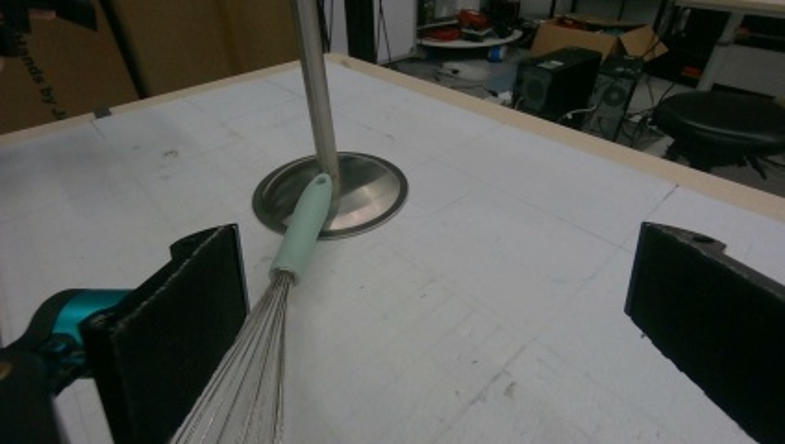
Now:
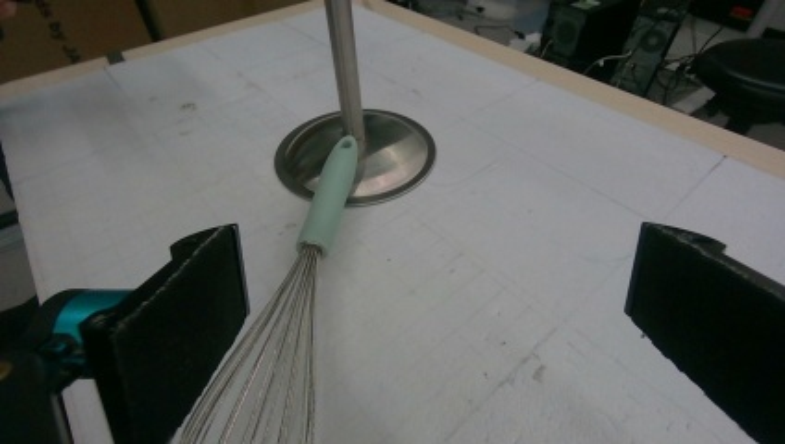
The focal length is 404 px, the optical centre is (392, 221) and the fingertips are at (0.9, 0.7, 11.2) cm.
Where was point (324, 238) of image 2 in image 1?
[296, 265]
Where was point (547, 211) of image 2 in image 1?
[514, 238]
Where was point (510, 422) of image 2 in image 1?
[482, 438]
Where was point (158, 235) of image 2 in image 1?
[133, 270]
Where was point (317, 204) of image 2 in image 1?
[291, 234]
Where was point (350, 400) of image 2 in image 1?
[320, 424]
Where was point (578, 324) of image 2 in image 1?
[547, 341]
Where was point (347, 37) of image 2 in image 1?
[320, 83]
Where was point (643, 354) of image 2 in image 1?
[611, 367]
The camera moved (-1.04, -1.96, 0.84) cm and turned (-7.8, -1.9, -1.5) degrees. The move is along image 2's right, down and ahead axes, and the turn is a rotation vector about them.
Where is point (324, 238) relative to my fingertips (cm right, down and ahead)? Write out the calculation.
Match in image 1: (296, 265)
Lens distortion: small
With the camera's turn undone = (296, 265) rotated by (7.8, 1.9, 1.5) degrees = (310, 207)
Parallax in y = 207 - 238 = -31 px
Pixels from centre = 207 - 221 = -14 px
Depth = (focal length · move down - pixels from centre · move ahead) / parallax = (404 · (-1.96) - (-14) · 0.84) / (-31) = (-791.84 - (-11.76)) / (-31) = -780.08 / (-31) = 25.2 cm
Right of the camera = (x - centre x) · depth / focal length = (324 - 392) · 25.2 / 404 = -4.2 cm
Down from the camera = (y - centre y) · depth / focal length = (238 - 221) · 25.2 / 404 = 1.1 cm
From the fingertips = (right, down, depth) - fingertips = (-4.2, 1.1, 25.2) - (0.9, 0.7, 11.2) = (-5.1, 0.4, 14.0) cm
Is that point where the fingertips would close? no
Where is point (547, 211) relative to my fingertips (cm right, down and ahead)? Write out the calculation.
Match in image 1: (514, 238)
Lens distortion: small
With the camera's turn undone = (514, 238) rotated by (7.8, 1.9, 1.5) degrees = (529, 186)
Parallax in y = 186 - 211 = -25 px
Pixels from centre = 186 - 221 = -35 px
Depth = (focal length · move down - pixels from centre · move ahead) / parallax = (404 · (-1.96) - (-35) · 0.84) / (-25) = (-791.84 - (-29.4)) / (-25) = -762.44 / (-25) = 30.5 cm
Right of the camera = (x - centre x) · depth / focal length = (547 - 392) · 30.5 / 404 = 11.7 cm
Down from the camera = (y - centre y) · depth / focal length = (211 - 221) · 30.5 / 404 = -0.8 cm
From the fingertips = (right, down, depth) - fingertips = (11.7, -0.8, 30.5) - (0.9, 0.7, 11.2) = (10.8, -1.5, 19.3) cm
Is that point where the fingertips would close? no
